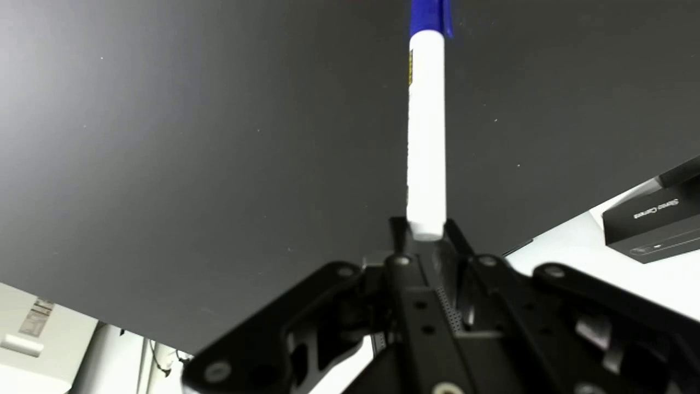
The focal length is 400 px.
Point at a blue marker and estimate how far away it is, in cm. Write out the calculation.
Position in the image: (421, 108)
Endpoints: (408, 119), (444, 120)
Span in the image = sqrt((444 - 408)^2 + (120 - 119)^2) = 36 px
Physical span: about 1.6 cm
Depth = focal length * physical span / span in the image = 400 * 1.6 / 36 = 17.8 cm
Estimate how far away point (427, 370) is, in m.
0.075
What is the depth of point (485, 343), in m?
0.094
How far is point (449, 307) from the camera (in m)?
0.142
